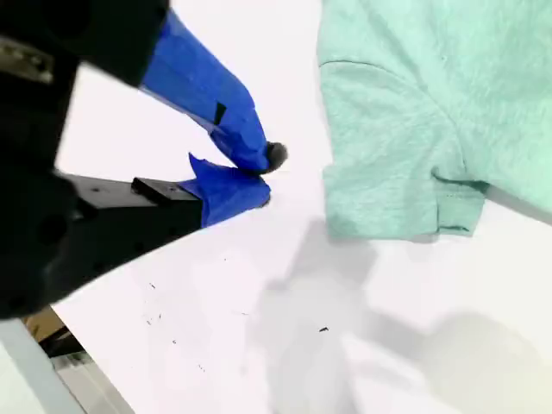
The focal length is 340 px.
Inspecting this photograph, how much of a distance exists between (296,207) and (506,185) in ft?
0.32

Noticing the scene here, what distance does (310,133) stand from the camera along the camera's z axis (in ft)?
0.59

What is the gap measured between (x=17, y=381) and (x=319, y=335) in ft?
1.27

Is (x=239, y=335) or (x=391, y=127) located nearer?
(x=391, y=127)

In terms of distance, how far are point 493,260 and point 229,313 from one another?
0.15 meters

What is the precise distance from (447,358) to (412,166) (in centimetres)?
8.0

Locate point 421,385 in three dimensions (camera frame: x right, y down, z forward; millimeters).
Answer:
(61, 74, 143)

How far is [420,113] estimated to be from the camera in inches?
5.55

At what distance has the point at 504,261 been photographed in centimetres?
12.6

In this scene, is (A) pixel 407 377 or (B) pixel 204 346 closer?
(A) pixel 407 377

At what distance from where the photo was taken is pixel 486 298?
0.13 metres

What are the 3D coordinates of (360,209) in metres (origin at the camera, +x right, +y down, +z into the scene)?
(0.038, -0.001, 0.160)

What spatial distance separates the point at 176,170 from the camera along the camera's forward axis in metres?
0.23

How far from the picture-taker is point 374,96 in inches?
5.91

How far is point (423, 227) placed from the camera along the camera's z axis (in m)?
0.14

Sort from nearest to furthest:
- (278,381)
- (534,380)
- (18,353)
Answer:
(534,380) < (278,381) < (18,353)

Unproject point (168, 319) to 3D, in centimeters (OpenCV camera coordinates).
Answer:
(-8.0, 7.9, 24.8)

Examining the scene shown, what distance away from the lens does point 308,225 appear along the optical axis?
179 millimetres

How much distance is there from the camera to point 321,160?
6.89 inches

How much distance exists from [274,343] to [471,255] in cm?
11.2

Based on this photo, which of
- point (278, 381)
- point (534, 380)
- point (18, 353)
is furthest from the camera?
point (18, 353)

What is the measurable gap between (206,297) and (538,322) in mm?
176

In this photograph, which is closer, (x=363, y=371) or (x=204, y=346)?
(x=363, y=371)
